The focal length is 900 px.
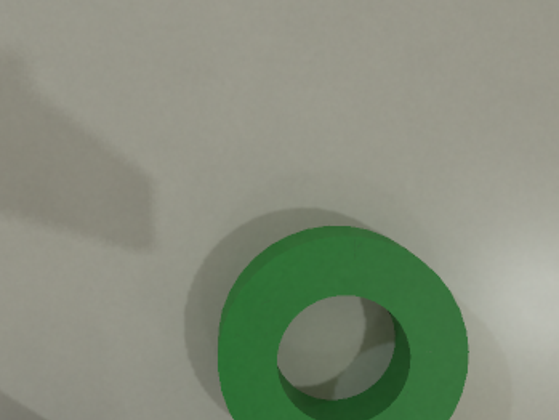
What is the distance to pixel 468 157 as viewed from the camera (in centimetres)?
22.8

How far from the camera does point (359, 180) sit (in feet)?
0.743

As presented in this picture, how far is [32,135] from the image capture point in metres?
0.220

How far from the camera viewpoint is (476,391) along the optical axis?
23.5 cm

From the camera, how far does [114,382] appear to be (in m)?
0.228

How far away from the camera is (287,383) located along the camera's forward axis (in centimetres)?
22.7

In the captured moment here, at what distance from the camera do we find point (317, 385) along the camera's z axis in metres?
0.232

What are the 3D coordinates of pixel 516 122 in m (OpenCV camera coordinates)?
(0.059, -0.022, 0.227)

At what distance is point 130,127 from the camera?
221 mm

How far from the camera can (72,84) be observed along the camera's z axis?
0.219 m
